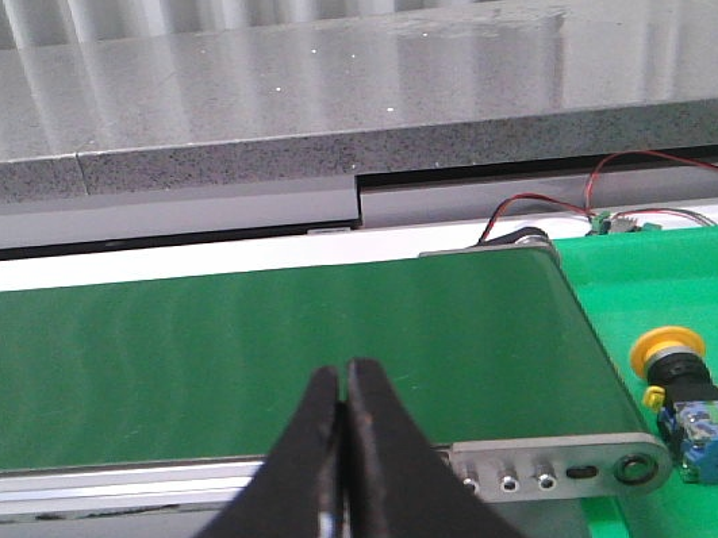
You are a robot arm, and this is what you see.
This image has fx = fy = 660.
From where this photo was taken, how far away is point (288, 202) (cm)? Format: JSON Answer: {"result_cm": 58.2}
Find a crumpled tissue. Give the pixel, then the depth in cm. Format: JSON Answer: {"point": null, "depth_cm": null}
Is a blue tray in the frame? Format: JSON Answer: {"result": false}
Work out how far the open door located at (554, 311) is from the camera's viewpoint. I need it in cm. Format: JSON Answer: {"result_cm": null}
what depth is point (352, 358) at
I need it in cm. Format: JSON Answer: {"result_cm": 31.6}
